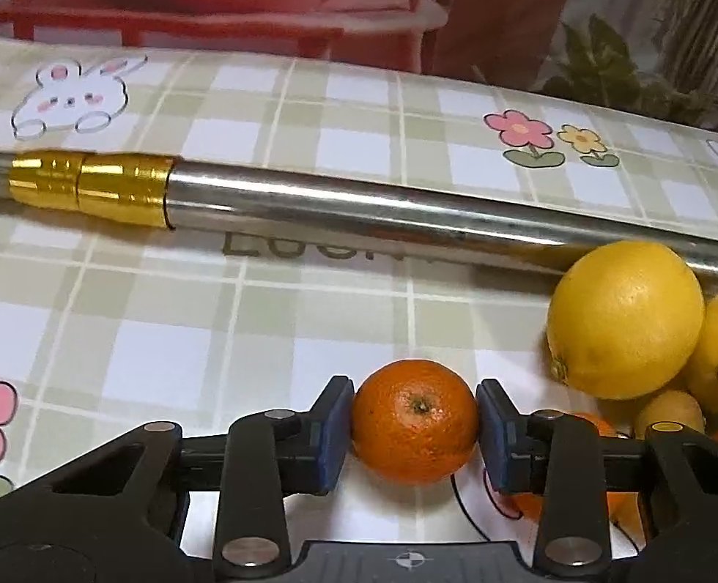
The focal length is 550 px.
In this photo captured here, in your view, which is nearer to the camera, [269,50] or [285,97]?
[285,97]

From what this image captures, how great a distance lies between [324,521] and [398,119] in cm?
20.8

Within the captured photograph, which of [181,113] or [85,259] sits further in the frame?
[181,113]

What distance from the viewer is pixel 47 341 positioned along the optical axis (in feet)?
0.59

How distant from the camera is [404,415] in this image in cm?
13.7

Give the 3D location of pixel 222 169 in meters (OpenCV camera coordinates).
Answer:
(-0.053, -0.046, 0.205)

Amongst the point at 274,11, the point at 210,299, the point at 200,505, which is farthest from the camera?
the point at 274,11

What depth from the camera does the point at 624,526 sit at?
15.6cm

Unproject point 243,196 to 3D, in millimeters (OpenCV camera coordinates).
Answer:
(-44, -35, 203)

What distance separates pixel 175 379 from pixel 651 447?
149 millimetres

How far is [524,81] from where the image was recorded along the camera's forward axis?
52.4cm

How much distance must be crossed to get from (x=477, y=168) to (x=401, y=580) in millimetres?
237

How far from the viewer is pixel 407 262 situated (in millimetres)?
222

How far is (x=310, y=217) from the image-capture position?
0.21m

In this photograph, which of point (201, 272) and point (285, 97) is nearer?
point (201, 272)

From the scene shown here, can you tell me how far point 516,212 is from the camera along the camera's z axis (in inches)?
8.21

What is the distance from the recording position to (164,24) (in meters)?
0.44

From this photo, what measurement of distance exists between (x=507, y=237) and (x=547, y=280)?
0.109 ft

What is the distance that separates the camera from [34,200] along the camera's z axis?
0.20m

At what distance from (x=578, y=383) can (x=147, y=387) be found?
0.15 metres

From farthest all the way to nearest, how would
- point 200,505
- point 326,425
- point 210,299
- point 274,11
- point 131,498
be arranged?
point 274,11 → point 210,299 → point 200,505 → point 326,425 → point 131,498

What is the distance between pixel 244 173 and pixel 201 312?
55 mm

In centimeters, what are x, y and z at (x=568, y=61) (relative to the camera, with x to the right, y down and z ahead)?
(21.4, -23.7, 50.2)
